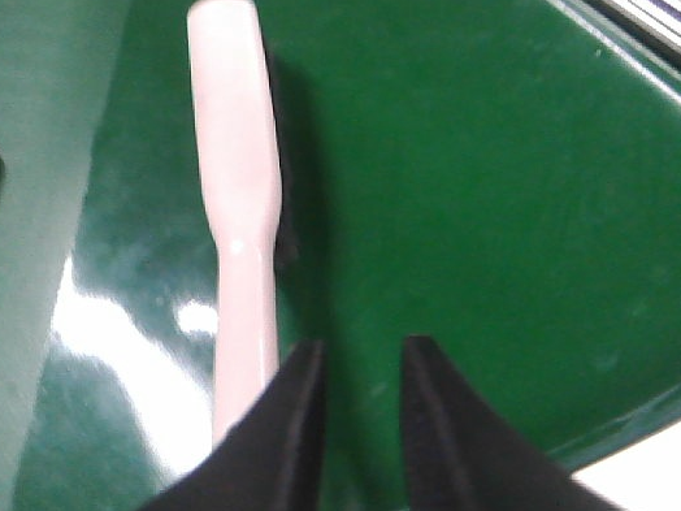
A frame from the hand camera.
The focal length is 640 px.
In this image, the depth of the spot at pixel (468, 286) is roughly 32.0 centimeters.
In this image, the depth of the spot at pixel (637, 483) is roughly 27.7 centimeters.
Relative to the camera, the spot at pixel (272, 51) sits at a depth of 38.4 centimeters.
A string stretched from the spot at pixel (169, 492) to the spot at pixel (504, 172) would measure 29.8 centimeters.
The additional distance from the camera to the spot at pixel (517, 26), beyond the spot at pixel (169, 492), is 30.4 centimeters.
